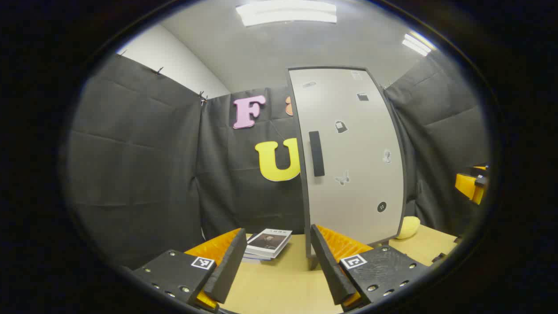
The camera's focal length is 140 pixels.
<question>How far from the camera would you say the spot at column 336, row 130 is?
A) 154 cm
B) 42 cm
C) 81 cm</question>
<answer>B)</answer>
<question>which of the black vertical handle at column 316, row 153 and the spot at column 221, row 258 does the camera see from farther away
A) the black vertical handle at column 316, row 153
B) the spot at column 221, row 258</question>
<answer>A)</answer>
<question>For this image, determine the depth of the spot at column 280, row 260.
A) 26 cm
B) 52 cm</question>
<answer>B)</answer>
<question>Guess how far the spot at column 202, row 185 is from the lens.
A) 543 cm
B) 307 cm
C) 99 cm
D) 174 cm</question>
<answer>C)</answer>
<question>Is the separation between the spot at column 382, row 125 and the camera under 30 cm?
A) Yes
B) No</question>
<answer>B)</answer>
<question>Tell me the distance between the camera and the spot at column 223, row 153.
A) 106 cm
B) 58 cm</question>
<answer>A)</answer>
